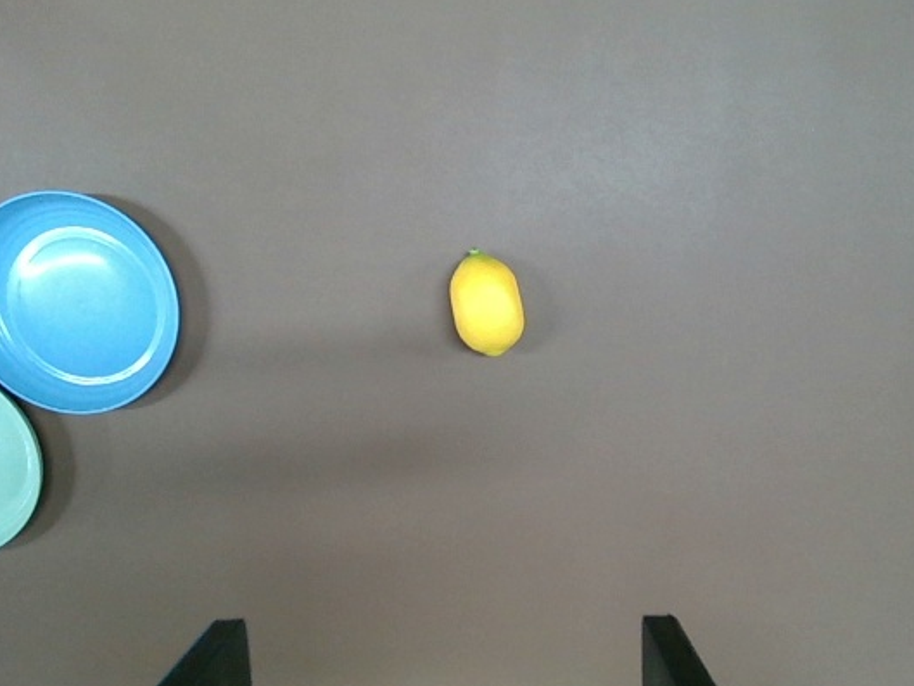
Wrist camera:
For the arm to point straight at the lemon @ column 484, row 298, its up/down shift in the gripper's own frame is 3 in up.
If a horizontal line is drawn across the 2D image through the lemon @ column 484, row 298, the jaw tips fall below it.
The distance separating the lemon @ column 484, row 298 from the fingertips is 16 in.
